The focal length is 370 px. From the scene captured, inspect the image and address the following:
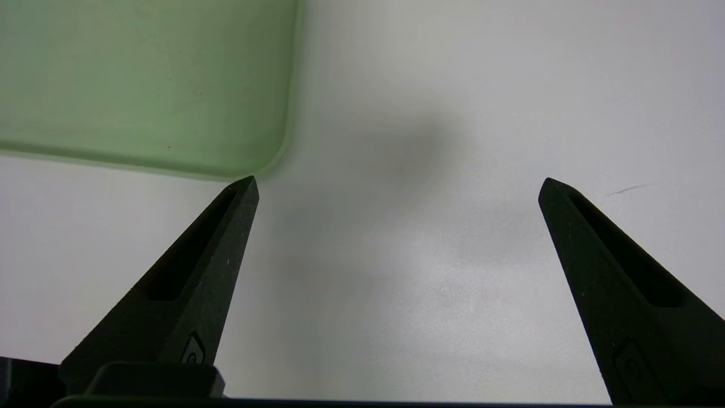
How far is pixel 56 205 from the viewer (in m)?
0.234

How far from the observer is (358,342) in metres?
0.233

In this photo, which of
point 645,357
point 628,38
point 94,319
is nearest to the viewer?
point 645,357

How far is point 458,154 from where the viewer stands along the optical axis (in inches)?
8.78

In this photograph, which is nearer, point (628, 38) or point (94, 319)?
point (628, 38)

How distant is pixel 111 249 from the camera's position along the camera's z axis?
235 mm

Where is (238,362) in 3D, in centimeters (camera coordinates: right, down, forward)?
(-8.2, 10.0, 23.8)

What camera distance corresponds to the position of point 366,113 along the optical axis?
0.223 m

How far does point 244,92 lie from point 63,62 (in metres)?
0.114

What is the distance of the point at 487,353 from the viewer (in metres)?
0.230

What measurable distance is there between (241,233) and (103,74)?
0.188 meters

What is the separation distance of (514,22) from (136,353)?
0.791ft

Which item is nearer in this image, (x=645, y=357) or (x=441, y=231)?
(x=645, y=357)

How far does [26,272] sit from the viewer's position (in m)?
0.238

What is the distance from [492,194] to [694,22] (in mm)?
152

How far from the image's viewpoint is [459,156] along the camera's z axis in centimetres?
22.3

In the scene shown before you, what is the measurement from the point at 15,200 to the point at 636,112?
38.9 cm

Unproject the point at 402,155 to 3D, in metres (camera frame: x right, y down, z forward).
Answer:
(0.022, -0.032, 0.224)

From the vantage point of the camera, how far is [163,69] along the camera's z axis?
0.223 m

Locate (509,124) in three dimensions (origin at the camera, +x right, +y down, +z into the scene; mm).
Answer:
(86, -50, 221)

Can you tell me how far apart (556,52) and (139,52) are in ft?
0.824

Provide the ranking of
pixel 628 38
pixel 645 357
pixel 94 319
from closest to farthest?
pixel 645 357 → pixel 628 38 → pixel 94 319

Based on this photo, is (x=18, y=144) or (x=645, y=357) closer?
(x=645, y=357)
